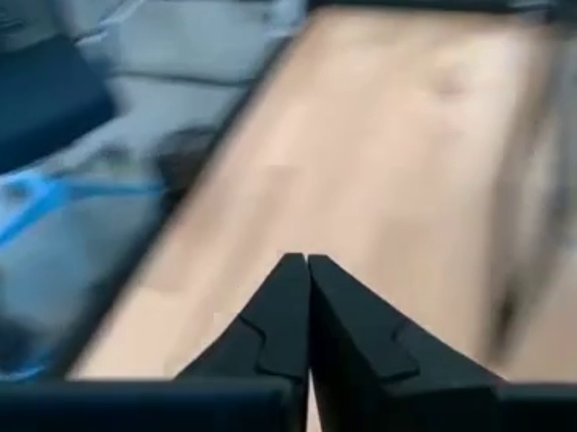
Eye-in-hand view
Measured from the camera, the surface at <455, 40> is 68.3 centimeters away.
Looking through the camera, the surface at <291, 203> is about 50.4 centimeters away.
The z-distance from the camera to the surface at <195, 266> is 46.3 centimeters.
